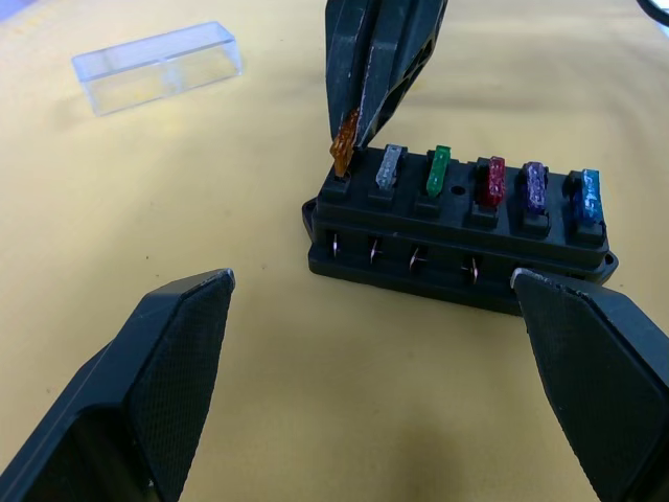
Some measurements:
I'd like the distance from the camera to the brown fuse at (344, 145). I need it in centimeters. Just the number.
13.2
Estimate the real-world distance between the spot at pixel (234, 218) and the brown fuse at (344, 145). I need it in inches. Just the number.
2.5
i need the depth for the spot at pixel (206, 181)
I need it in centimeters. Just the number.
19.0
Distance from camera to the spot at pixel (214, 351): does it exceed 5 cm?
yes
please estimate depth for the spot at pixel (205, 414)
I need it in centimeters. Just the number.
8.4
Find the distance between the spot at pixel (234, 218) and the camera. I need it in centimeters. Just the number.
17.4
